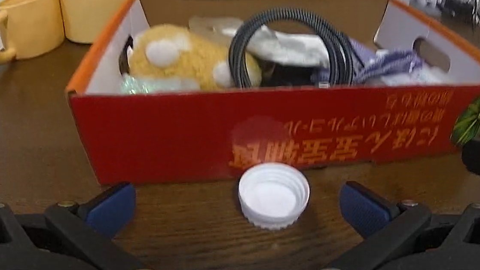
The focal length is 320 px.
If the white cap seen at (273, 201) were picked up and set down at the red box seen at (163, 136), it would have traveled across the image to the left.
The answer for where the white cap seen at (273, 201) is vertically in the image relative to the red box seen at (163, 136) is down.
